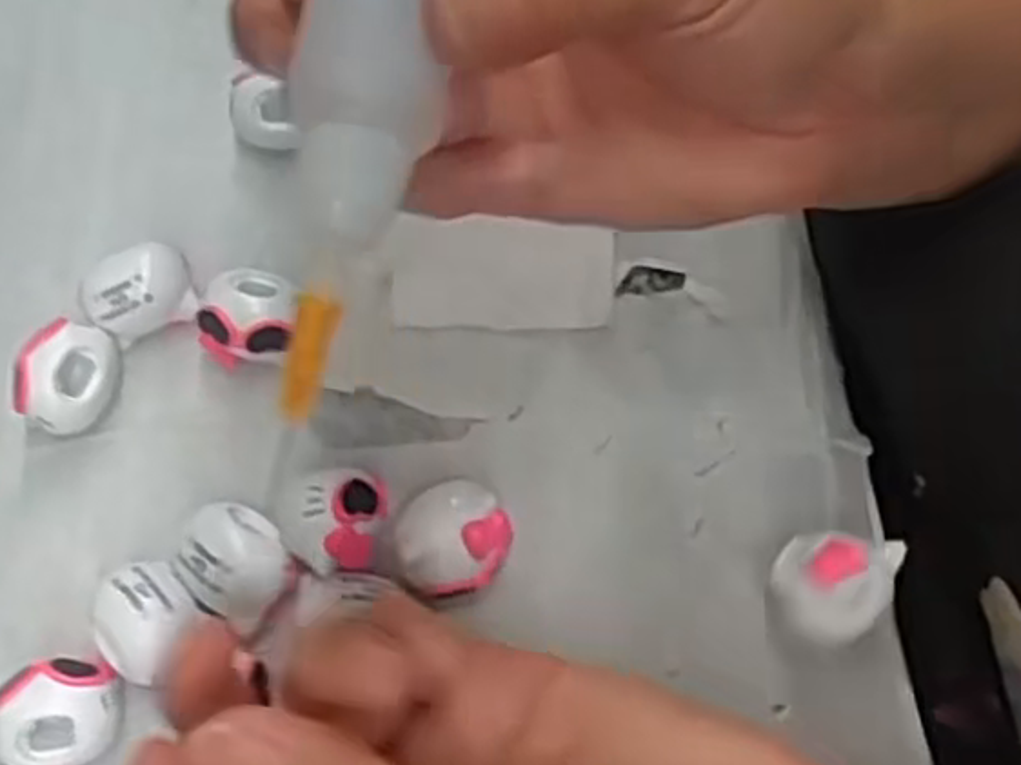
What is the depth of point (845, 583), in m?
0.24
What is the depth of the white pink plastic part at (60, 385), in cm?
27.3
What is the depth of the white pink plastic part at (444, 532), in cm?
25.5
